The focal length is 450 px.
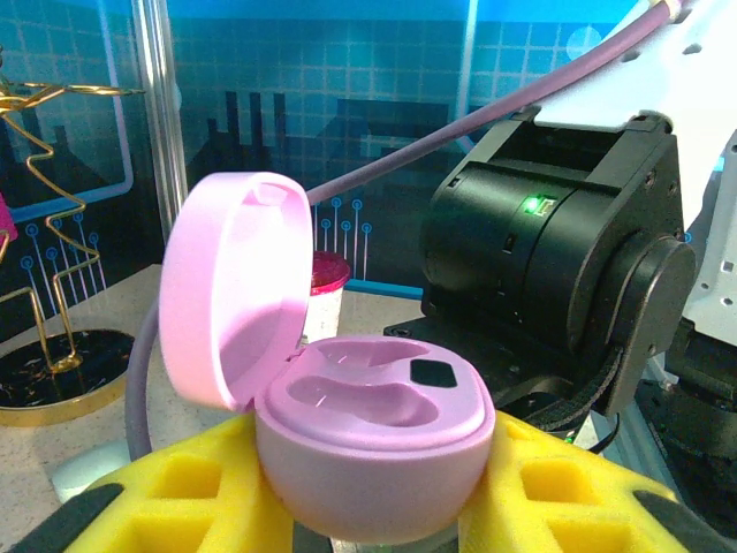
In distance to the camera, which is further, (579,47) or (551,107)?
(579,47)

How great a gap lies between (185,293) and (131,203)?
0.786m

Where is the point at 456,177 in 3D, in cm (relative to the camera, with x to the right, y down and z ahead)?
(3.4, -3.7, 17.1)

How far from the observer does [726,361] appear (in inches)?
13.88

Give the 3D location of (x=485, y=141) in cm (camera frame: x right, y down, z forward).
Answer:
(4.6, -5.3, 17.6)

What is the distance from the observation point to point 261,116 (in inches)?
28.98

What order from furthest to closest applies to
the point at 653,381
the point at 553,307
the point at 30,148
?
the point at 30,148 > the point at 653,381 > the point at 553,307

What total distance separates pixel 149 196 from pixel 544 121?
0.766 meters

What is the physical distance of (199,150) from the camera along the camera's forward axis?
782mm

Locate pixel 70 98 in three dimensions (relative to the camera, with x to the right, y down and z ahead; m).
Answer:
(-0.410, -0.244, 0.611)

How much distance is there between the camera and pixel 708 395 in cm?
39.4

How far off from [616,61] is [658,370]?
49.3cm

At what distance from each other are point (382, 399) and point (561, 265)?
0.081m

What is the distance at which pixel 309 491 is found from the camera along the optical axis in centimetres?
6.0

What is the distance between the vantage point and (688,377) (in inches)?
15.25

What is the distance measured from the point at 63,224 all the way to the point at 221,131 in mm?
283

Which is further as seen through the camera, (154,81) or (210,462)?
(154,81)

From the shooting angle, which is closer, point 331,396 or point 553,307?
point 331,396

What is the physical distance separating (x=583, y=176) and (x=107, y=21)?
29.92 inches

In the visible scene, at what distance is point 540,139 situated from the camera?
16.7cm

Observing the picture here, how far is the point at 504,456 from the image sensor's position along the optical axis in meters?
0.068

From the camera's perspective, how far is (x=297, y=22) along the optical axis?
67.0cm

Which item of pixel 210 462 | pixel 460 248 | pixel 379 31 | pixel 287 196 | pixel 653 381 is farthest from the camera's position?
pixel 379 31
